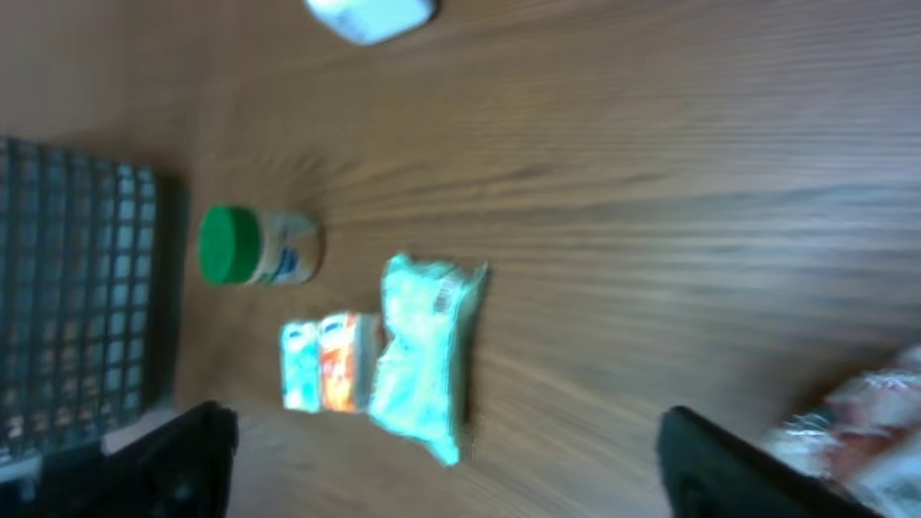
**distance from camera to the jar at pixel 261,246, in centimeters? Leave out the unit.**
37.7

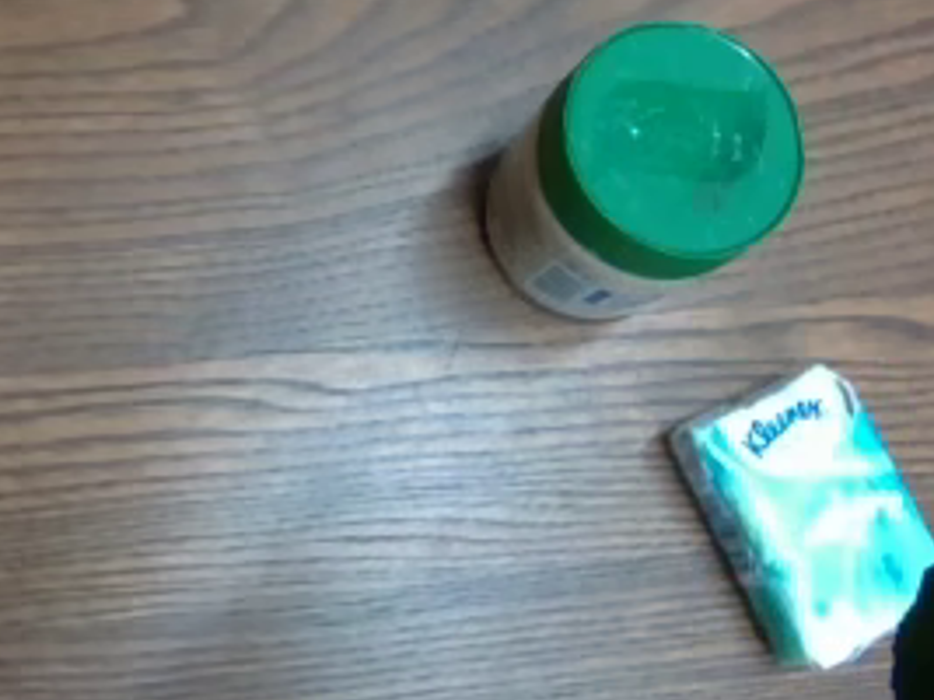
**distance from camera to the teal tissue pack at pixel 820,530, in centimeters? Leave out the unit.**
32.4

